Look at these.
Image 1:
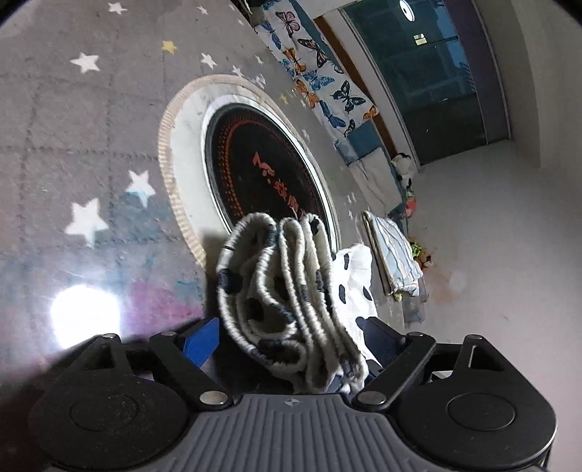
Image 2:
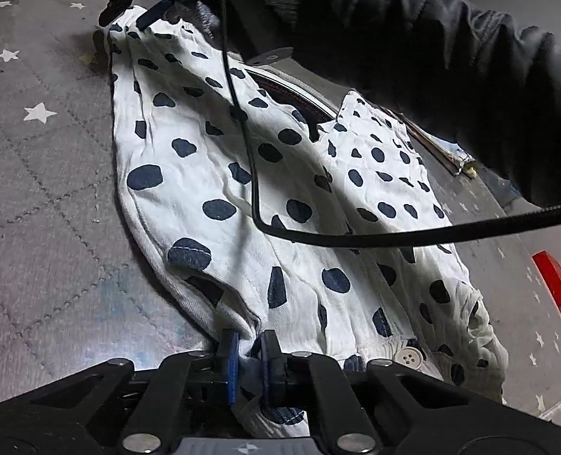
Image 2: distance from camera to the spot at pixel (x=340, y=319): 214 millimeters
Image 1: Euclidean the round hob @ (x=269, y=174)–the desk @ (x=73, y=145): 220 millimeters
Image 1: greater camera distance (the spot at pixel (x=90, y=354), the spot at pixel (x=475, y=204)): the spot at pixel (x=475, y=204)
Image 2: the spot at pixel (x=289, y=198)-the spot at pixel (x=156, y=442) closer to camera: the spot at pixel (x=156, y=442)
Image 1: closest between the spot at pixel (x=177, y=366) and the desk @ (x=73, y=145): the spot at pixel (x=177, y=366)
